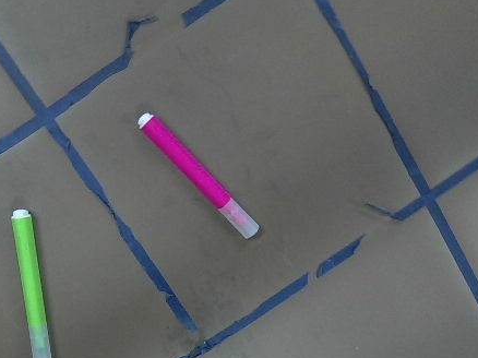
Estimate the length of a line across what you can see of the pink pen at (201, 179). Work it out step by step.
Physical span ≈ 13.5 cm
Edges: (141, 115), (253, 234)
Apparent span = √((253 − 141)² + (234 − 115)²) = 163 px
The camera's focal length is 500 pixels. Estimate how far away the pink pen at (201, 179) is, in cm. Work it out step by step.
Distance from the camera = focal length × physical span ÷ apparent span = 500 × 13.5 ÷ 163 = 41.4 cm
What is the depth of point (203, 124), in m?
0.419
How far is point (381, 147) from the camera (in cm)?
43.6
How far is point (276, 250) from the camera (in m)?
0.443
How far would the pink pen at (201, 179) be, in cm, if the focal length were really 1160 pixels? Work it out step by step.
Distance from the camera = focal length × physical span ÷ apparent span = 1160 × 13.5 ÷ 163 = 96.1 cm
